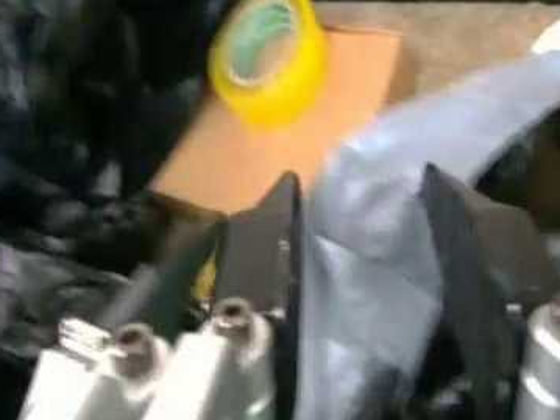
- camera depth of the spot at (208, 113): 0.585m
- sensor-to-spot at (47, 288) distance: 0.396m
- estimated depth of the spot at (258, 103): 0.524m
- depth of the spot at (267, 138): 0.535m
